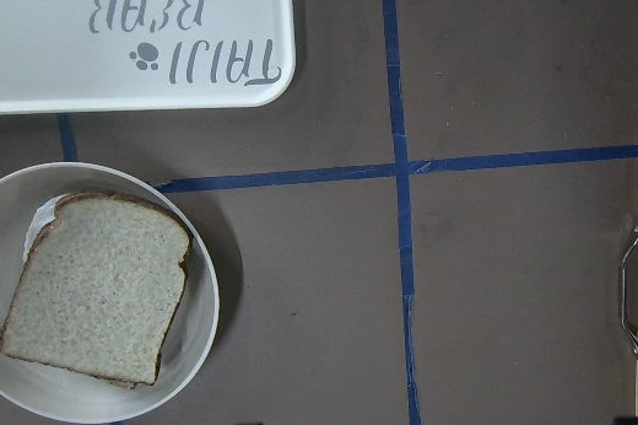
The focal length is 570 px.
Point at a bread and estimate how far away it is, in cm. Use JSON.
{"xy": [102, 281], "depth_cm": 40.1}
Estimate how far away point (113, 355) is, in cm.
41.6
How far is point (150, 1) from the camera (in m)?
0.402
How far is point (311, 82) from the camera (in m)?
0.422
